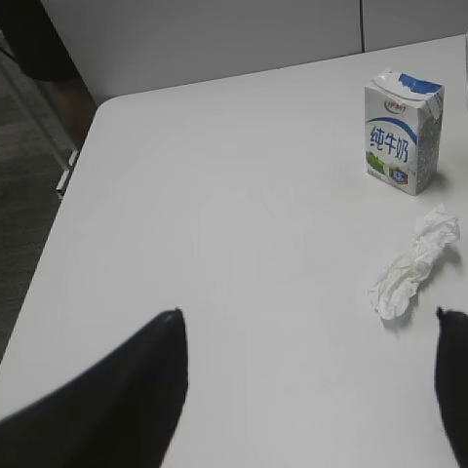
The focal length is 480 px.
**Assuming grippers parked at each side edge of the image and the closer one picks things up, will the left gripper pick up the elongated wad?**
no

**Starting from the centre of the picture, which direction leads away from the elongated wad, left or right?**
left

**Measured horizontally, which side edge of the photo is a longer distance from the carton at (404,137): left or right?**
left

